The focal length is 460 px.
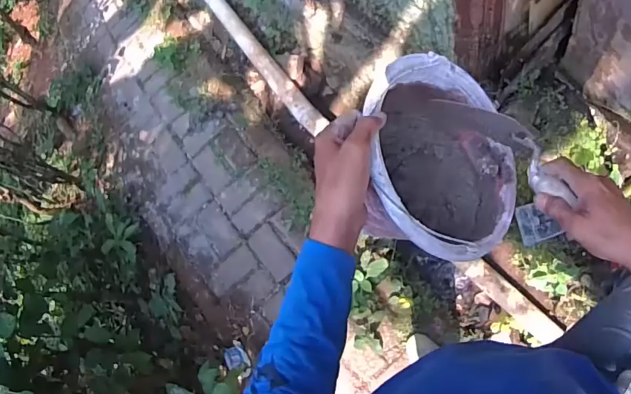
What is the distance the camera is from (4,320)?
0.66 m

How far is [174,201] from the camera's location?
1.74 meters

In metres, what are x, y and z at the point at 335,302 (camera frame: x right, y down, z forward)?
(0.017, 0.099, 0.425)

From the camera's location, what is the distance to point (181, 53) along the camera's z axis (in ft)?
6.39

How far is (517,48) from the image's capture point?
3.360 feet

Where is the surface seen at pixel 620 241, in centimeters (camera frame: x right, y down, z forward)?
(27.3, 4.7, 34.7)

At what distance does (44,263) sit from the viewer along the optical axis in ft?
3.81

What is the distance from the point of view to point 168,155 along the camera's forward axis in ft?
6.01

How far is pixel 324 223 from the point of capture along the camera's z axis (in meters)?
0.42

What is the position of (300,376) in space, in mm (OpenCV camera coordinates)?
(-19, 164, 399)

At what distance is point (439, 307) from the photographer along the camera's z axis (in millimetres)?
1395

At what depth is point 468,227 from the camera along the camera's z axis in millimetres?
560
